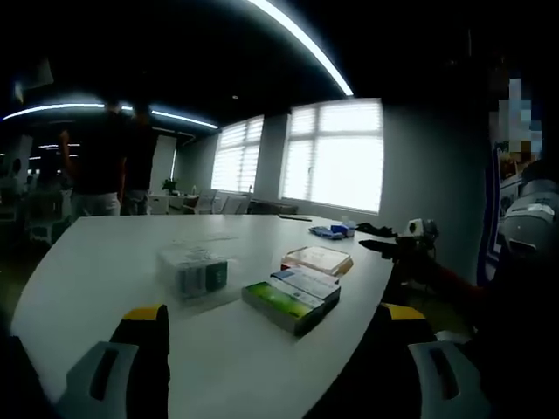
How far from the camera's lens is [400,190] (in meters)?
2.037

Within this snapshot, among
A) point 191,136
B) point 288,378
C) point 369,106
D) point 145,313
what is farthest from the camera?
point 191,136

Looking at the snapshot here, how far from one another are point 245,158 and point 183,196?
1.628 metres

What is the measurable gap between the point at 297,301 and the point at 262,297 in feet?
0.185

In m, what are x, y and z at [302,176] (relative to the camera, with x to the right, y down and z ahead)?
(0.445, -0.759, 3.083)

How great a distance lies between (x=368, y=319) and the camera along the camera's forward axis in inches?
10.55

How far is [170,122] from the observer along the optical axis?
4293mm

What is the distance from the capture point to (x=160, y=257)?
0.301 m

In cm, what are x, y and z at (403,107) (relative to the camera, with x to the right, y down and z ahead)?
(185.7, -166.4, 184.2)

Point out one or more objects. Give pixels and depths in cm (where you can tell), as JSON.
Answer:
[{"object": "tray", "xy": [316, 259], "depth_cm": 54.2}, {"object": "blue-and-white box", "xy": [306, 284], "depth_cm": 34.1}, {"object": "clear plastic container", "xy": [194, 273]}, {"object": "white tabletop", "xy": [105, 262]}]

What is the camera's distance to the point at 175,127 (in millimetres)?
4714

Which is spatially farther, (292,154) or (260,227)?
(292,154)

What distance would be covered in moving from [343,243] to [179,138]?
672.0 cm

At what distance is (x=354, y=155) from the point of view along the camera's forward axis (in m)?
2.467

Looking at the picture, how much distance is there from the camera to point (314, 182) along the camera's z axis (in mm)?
2944

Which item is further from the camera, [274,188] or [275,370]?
[274,188]

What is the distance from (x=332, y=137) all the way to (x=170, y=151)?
5389 millimetres

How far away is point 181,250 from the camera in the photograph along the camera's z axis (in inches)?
13.03
